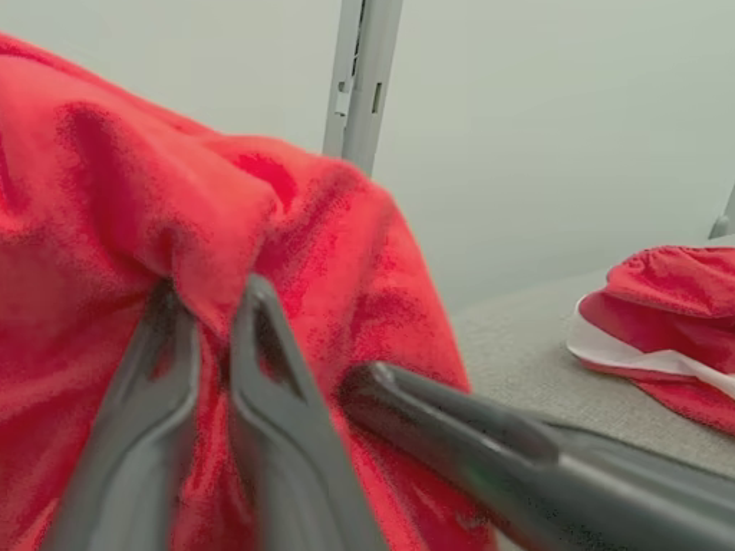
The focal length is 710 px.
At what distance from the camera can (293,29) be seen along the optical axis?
0.709 meters

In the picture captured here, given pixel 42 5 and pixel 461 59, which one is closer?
pixel 42 5

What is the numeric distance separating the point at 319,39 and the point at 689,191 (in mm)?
916

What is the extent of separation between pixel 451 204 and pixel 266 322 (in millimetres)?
916

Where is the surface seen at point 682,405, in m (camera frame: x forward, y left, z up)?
(0.527, -0.205, -0.086)

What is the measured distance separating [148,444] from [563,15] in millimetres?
1019

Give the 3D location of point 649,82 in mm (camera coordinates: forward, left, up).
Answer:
(1180, -419, 296)

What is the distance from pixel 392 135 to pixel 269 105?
0.194 m

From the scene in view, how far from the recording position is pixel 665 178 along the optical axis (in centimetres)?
133.5

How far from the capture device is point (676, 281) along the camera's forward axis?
0.537m

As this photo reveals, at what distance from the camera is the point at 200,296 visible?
89mm

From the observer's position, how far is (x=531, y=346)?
0.599 metres

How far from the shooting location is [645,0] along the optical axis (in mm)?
1087

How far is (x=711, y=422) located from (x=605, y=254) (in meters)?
0.823

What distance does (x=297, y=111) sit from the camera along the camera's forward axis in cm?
75.4

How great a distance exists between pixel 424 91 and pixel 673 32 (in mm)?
505

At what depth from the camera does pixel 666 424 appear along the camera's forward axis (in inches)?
20.56

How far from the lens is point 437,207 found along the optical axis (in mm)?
975

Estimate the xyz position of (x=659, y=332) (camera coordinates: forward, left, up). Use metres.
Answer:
(0.548, -0.198, -0.038)
